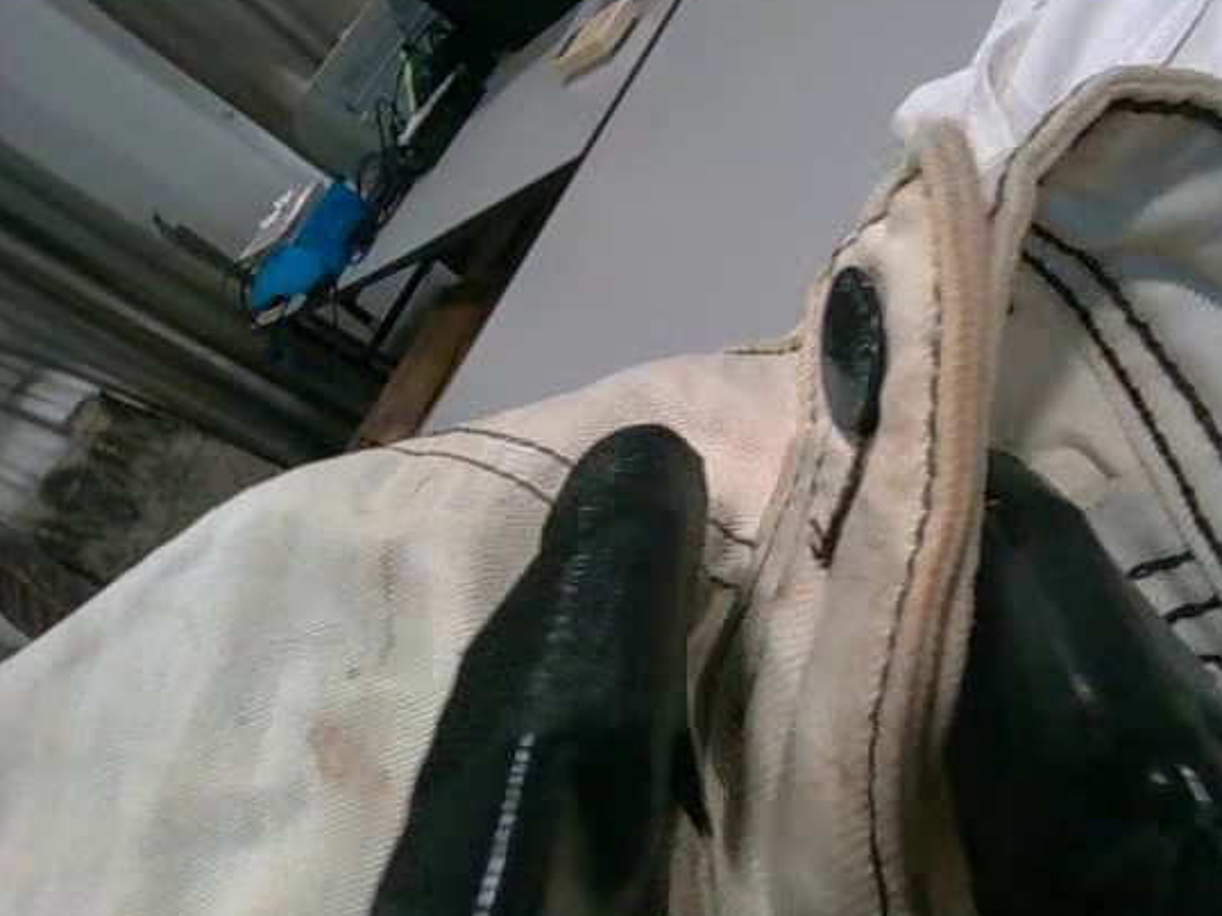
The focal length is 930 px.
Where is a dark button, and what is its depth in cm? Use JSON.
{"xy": [851, 316], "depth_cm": 7.2}
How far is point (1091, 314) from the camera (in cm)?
9.0
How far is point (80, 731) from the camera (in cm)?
11.6
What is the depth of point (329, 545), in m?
0.115
